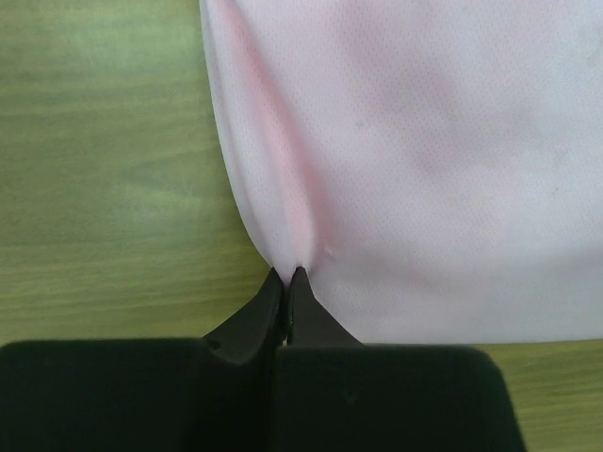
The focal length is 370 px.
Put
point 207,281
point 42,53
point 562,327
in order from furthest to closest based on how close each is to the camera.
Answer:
point 562,327, point 207,281, point 42,53

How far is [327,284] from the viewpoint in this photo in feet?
0.508

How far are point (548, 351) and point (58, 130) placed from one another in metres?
0.239

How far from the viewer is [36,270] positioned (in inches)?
5.64

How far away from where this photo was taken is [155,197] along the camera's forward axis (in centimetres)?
13.5

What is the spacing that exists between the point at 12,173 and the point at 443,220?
15.8cm

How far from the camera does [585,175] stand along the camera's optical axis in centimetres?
14.3

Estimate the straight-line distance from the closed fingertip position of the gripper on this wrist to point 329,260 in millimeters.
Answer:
17

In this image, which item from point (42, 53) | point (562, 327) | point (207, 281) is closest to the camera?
point (42, 53)

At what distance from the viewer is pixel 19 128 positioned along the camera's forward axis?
121 millimetres

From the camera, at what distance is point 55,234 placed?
138 mm

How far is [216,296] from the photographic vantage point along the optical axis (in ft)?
0.511

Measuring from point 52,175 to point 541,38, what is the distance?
6.85 inches

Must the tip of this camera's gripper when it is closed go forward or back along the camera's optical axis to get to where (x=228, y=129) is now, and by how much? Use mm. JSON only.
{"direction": "back", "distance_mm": 25}

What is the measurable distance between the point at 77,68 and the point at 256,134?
5.9 cm

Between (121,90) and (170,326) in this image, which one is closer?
(121,90)

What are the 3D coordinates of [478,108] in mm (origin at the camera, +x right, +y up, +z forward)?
(62, 44, 130)

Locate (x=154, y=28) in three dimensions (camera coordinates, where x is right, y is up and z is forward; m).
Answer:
(-0.046, 0.063, 0.113)

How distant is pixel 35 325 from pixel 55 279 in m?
0.026

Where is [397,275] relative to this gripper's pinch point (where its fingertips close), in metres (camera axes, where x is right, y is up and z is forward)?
(0.045, -0.002, 0.005)

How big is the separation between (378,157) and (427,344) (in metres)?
0.089

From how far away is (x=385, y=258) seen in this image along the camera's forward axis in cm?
14.9

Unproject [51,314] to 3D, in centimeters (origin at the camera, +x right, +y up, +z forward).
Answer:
(-10.6, -3.5, 15.2)

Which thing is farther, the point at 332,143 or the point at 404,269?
the point at 404,269

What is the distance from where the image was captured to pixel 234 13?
0.112 meters

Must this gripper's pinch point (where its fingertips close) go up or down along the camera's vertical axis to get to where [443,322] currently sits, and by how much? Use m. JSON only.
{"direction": "down", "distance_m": 0.025}
